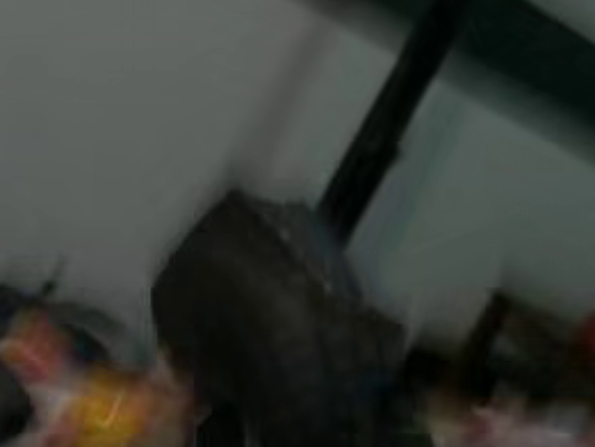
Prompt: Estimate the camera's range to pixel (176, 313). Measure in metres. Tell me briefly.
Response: In camera coordinates, pixel (176, 313) has a depth of 0.105 m.

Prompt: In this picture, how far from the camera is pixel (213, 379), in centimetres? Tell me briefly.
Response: The camera sees pixel (213, 379) at a depth of 9.8 cm.

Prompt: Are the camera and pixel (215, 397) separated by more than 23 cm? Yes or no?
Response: No.

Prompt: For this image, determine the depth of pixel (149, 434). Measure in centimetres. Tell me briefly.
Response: From the viewpoint of this photo, pixel (149, 434) is 37.8 cm away.

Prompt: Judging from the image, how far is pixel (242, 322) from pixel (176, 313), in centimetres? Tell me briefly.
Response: From pixel (242, 322) to pixel (176, 313) it is 1.1 cm.

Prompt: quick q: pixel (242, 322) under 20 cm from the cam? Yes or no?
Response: Yes.

